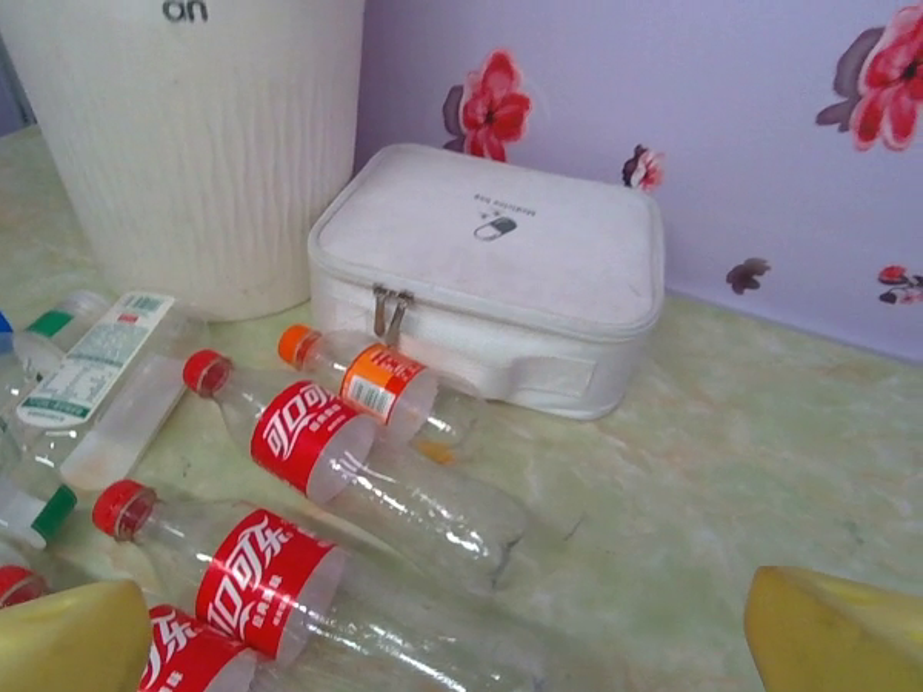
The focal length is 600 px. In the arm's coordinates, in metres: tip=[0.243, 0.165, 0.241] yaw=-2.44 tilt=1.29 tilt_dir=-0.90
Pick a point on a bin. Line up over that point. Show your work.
Bin: pixel (200, 139)
Spot straight below the gripper: below the picture
Gap right in the picture ≈ -0.145 m
Gap up in the picture ≈ 0.336 m
Picture right, in the arm's axes = (cos(yaw), sin(yaw)) = (cos(-2.44), sin(-2.44)) = (-0.764, -0.645)
Picture up, in the arm's axes = (-sin(yaw), cos(yaw)) = (0.645, -0.764)
Move = gap right × picture right + gap up × picture up = -0.145 × (-0.764, -0.645) + 0.336 × (0.645, -0.764) = (0.328, -0.163) m
Goal = tip + move = (0.243, 0.165) + (0.328, -0.163) = (0.571, 0.002) m
Length of the move = √(0.328² + (-0.163)²) = 0.366 m
Lined up to begin with (within 0.02 m)? 0.366 ≥ 0.02, so no
